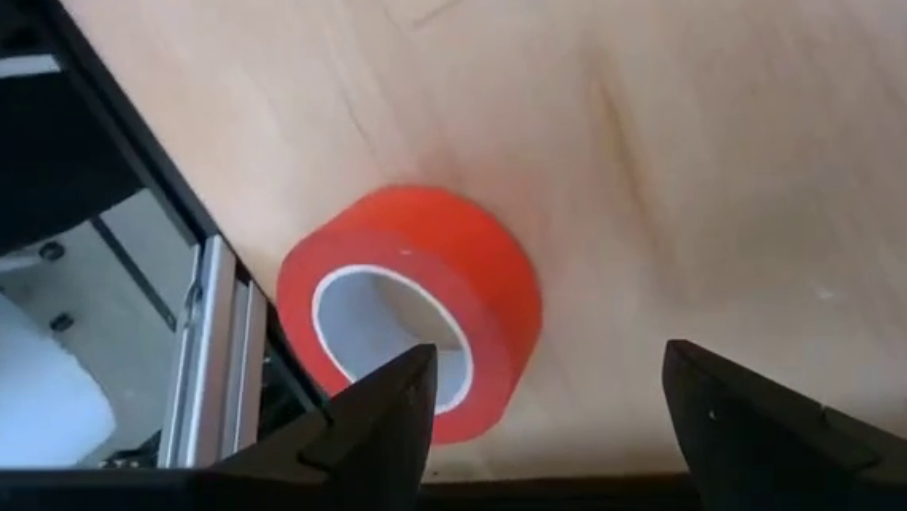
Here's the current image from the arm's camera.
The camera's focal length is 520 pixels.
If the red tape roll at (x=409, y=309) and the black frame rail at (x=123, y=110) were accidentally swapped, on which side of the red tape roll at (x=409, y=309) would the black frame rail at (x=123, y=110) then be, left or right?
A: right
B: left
A
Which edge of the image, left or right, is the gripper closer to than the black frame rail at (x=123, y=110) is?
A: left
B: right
B
